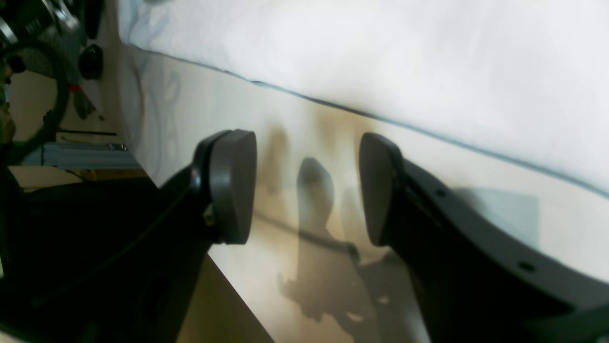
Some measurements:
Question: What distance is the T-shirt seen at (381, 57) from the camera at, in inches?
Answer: Maybe 4.7 inches.

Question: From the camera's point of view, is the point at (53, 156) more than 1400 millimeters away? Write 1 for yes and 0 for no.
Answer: 0

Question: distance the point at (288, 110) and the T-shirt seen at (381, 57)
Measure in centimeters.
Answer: That's roughly 7.2 centimeters.

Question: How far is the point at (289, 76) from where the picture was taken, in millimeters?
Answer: The depth is 162 millimeters.

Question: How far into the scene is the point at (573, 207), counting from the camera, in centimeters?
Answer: 8.4 centimeters, roughly.

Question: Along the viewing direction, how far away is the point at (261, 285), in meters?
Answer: It's 0.207 meters away.

